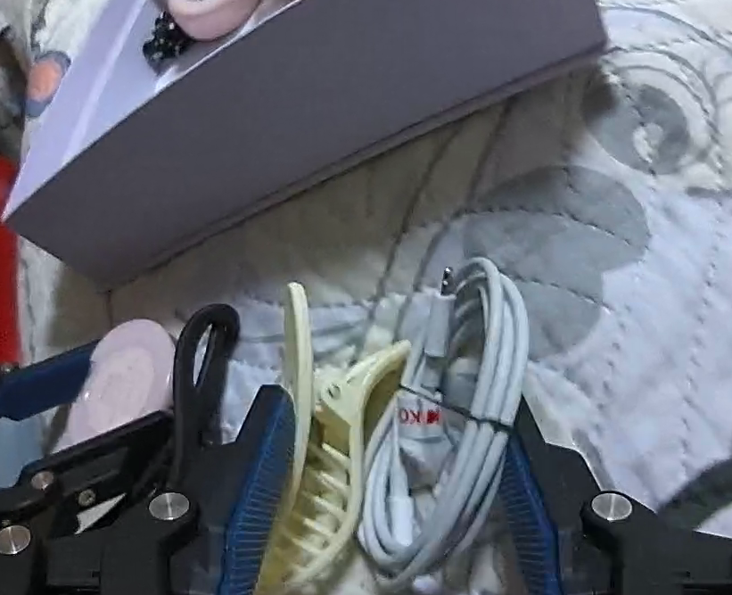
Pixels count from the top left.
(1) Could you check if the surface at (203, 124) is closer to the camera than 9 centimetres?
Solution: Nope.
(2) how far is it the surface at (516, 177) to the surface at (515, 524)
I need it in centimeters. A rough figure will do. Just the number.
Solution: 10
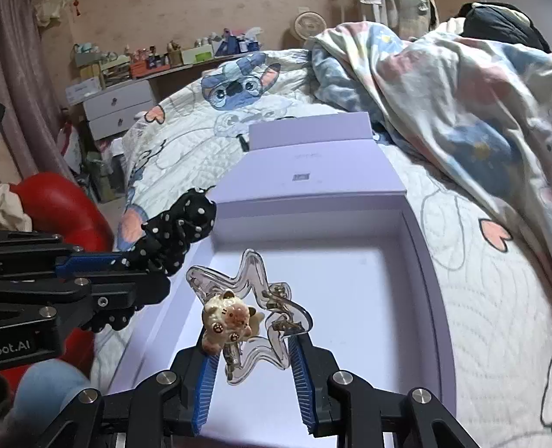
(3) Could you check if the surface at (408, 410) is closer to the camera than 3 centimetres?
Solution: Nope.
(4) how far is it the surface at (365, 117) to the surface at (291, 31)
I need it in centimeters. A rough figure will do. Just the number.
Solution: 154
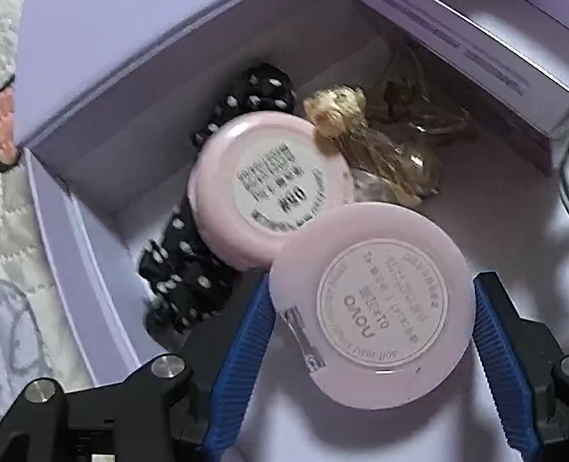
(5) Could you check if the surface at (525, 153) is closer to the camera than 9 centimetres?
Solution: Nope.
(6) how far is it the surface at (398, 161) to the surface at (525, 153)
I need it in centimeters. A rough figure will do. Just the number.
Solution: 5
